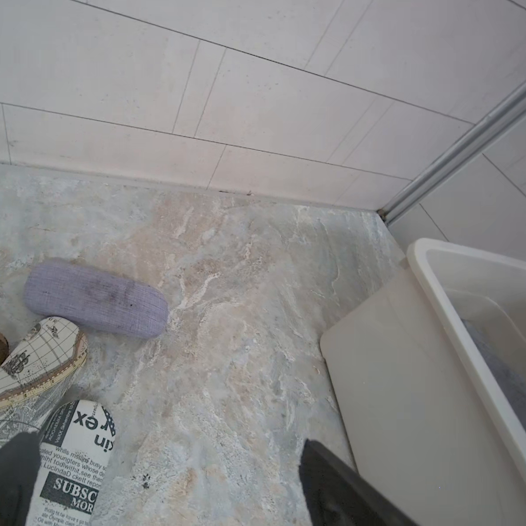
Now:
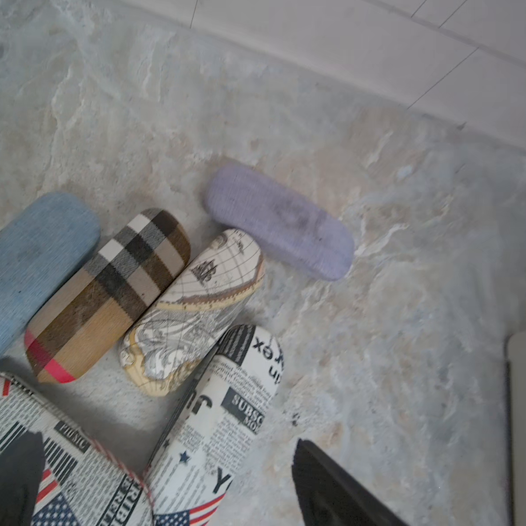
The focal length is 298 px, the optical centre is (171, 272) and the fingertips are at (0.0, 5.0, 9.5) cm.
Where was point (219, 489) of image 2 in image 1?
out of view
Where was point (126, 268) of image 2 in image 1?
out of view
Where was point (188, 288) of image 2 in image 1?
out of view
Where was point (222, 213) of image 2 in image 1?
[38, 306]
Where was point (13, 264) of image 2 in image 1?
out of view
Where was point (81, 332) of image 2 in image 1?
out of view
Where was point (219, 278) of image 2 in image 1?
[32, 366]
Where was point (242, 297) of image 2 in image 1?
[62, 377]
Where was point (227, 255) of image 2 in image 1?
[40, 342]
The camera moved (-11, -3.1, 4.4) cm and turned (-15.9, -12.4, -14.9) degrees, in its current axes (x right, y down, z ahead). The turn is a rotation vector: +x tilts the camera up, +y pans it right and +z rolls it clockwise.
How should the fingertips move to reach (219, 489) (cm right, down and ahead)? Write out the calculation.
Match in image 1: out of view, so can't triangulate
Depth: about 21.5 cm
Right of the camera: about 3.5 cm
Down from the camera: about 14.7 cm
From the fingertips = (right, down, depth) - fingertips = (3.5, 14.7, 21.5) - (0.0, 5.0, 9.5) = (3.5, 9.7, 12.0) cm
Would the fingertips close on that exact spot? no
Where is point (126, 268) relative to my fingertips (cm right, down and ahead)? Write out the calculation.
Match in image 1: out of view, so can't triangulate
Depth: about 23.6 cm
Right of the camera = (x - centre x) * depth / focal length = (126 - 171) * 23.6 / 298 = -3.6 cm
Down from the camera = (y - centre y) * depth / focal length = (268 - 272) * 23.6 / 298 = -0.3 cm
From the fingertips = (right, down, depth) - fingertips = (-3.6, -0.3, 23.6) - (0.0, 5.0, 9.5) = (-3.6, -5.3, 14.1) cm
Would the fingertips close on that exact spot? no
